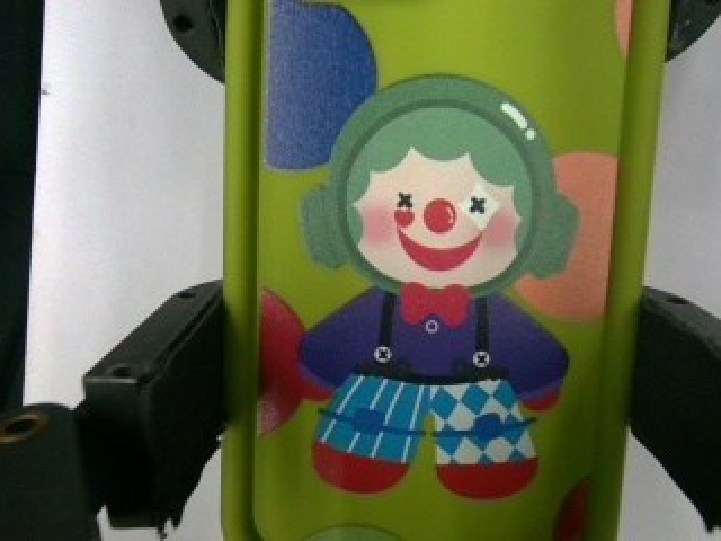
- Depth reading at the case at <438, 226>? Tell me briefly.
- About 3.0in from the camera.
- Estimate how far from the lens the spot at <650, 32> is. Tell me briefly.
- Around 2.8in.
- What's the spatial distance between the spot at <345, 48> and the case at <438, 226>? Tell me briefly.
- Somewhere around 1.2in.
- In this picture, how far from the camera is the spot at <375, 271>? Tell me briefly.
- Depth: 3.0in.
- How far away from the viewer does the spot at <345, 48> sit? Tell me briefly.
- Around 2.9in.
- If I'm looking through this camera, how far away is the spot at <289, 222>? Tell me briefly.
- About 3.0in from the camera.
